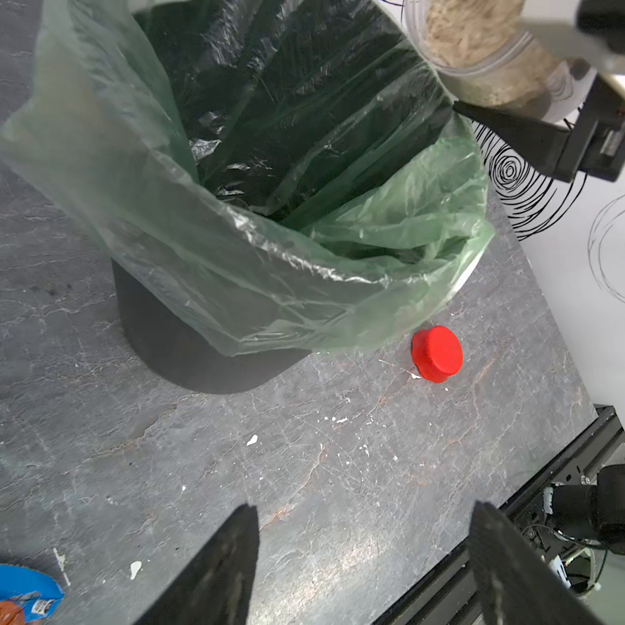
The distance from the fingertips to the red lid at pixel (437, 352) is 14.8 in.
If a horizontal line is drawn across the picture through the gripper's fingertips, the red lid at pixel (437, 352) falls above it.
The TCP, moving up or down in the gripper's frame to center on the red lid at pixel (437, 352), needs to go 6.3 in down.
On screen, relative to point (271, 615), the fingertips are higher.
